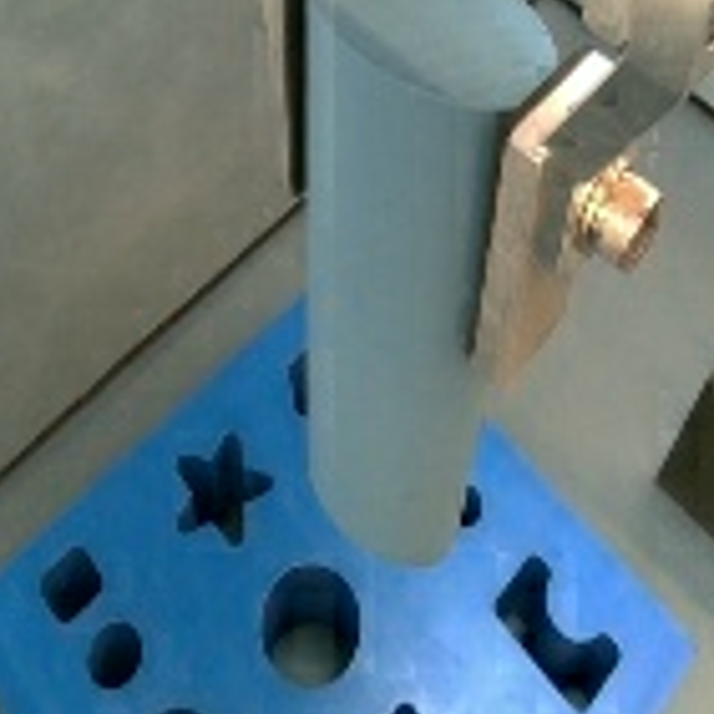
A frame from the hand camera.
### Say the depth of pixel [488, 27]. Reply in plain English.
From the viewpoint of this photo, pixel [488, 27] is 0.133 meters away.

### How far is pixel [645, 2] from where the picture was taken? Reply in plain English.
As far as I can tell, pixel [645, 2] is 0.109 meters from the camera.

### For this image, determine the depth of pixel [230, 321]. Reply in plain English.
The distance from the camera to pixel [230, 321] comes out to 0.472 meters.

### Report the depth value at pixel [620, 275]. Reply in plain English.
From the viewpoint of this photo, pixel [620, 275] is 0.502 meters away.

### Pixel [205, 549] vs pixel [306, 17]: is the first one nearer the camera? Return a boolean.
false

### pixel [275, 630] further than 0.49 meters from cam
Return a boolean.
false

